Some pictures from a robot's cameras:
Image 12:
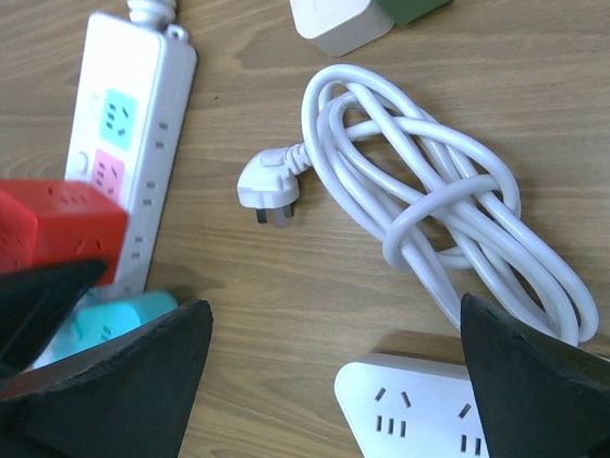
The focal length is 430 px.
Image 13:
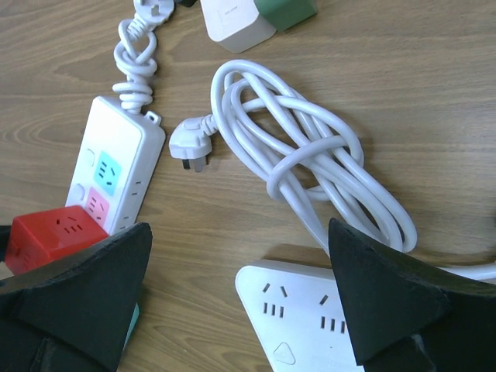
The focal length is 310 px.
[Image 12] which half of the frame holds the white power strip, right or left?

left

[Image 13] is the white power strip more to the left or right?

left

